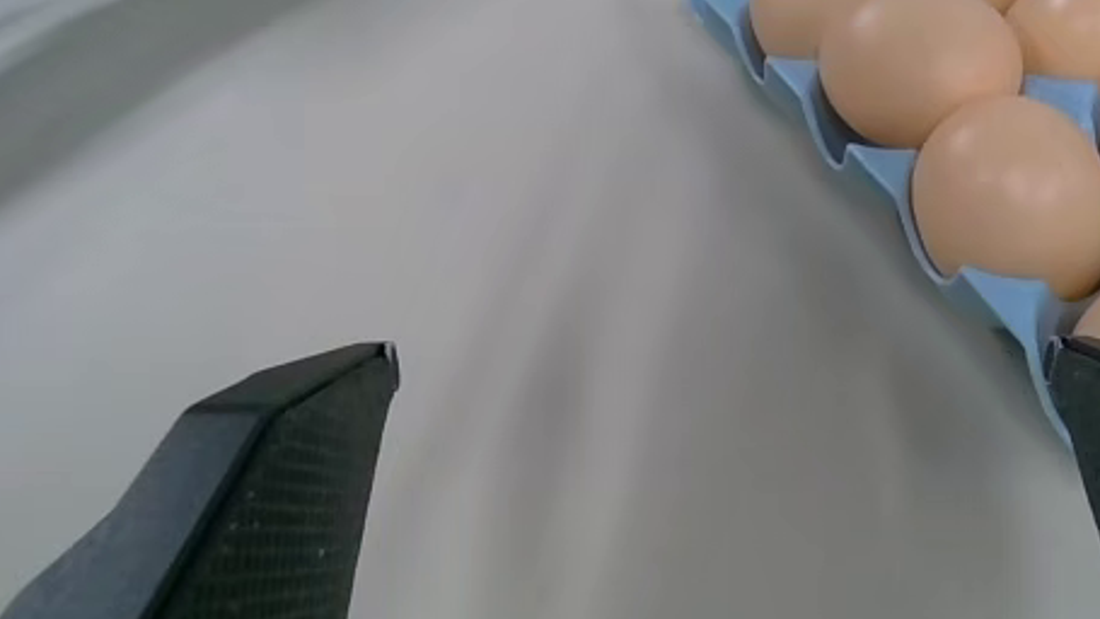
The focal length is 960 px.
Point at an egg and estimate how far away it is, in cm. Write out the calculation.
Position in the image: (924, 49)
Edges: (831, 105), (997, 14)
Apparent size = √((997 − 831)² + (105 − 14)²) = 189 px
Real size ≈ 4.4 cm
Depth = focal length × real size ÷ apparent size = 960 × 4.4 ÷ 189 = 22.3 cm
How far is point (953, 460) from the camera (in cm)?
19.5
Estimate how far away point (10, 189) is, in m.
0.319
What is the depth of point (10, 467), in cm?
22.7
